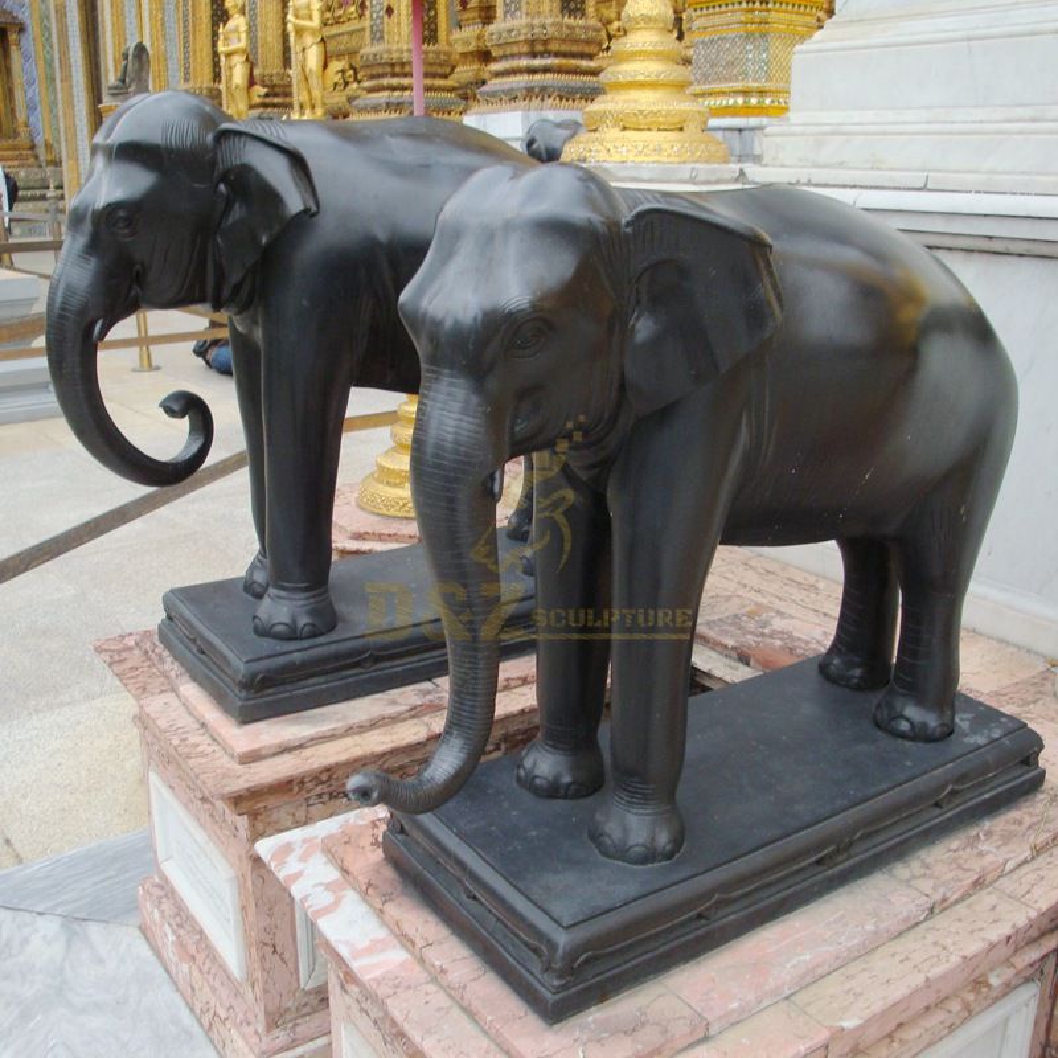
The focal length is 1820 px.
Query: ok so the black stone base slab located at (739, 851) and the point at (298, 373), which one is further away from the camera in this shot
Result: the point at (298, 373)
Query: ok so the point at (581, 238) and the point at (180, 109), which one is further away from the camera in this shot
Result: the point at (180, 109)
Query: The black stone base slab located at (739, 851) to the point at (180, 109), how far? A rough figure will do.
Result: around 1.5 m
Query: Based on this photo, what's the distance between the point at (298, 373) and the point at (581, 238)? A rough figure will do.
Result: around 1.1 m
Query: Say the depth of the point at (421, 888). A rough figure will do.
Result: around 2.7 m
